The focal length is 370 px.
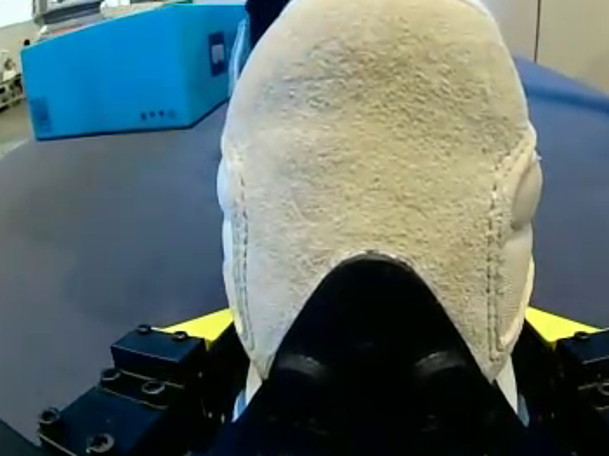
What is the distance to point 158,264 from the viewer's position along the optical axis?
192mm

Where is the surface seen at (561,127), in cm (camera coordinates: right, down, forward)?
(27.8, -10.4, 31.8)

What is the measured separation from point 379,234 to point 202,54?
16.51 inches

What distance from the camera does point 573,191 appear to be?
20.7 cm

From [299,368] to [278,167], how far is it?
40mm

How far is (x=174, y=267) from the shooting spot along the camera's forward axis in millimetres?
188

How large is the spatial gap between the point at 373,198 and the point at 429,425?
46 millimetres

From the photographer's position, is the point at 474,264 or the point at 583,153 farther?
the point at 583,153

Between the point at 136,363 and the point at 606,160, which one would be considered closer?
the point at 136,363

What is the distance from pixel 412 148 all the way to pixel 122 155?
358 millimetres

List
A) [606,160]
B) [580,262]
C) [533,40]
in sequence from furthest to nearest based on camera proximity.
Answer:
[533,40] → [606,160] → [580,262]

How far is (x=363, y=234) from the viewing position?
0.071 metres

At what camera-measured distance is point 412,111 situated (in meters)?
0.066

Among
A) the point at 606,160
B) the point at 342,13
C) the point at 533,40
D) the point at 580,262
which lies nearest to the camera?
the point at 342,13

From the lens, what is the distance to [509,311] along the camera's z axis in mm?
73

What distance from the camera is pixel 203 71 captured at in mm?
416

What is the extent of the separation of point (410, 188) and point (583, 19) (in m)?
2.421

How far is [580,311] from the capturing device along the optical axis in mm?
125

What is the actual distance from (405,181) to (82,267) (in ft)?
0.659

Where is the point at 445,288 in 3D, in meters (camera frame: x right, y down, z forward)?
(0.028, 0.013, 0.069)

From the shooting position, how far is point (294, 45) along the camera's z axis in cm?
6.7

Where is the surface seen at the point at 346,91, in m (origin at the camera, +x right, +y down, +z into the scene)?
(0.008, -0.026, 0.067)

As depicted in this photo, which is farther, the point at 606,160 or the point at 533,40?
the point at 533,40
